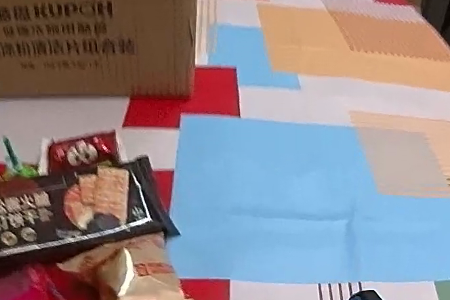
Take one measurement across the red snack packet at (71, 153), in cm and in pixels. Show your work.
Actual size ≈ 5.5 cm
Edges: (44, 158), (118, 146)
Size in pixels = √((118 - 44)² + (158 - 146)²) = 75 px
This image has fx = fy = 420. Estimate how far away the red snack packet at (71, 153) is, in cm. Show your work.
Distance = focal length × actual size / size in pixels = 420 × 5.5 / 75 = 30.8 cm
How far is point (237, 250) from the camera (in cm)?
24.9
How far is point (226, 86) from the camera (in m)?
0.383
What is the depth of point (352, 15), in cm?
51.9
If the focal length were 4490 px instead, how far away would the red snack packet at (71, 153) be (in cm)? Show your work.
Distance = focal length × actual size / size in pixels = 4490 × 5.5 / 75 = 329.3 cm
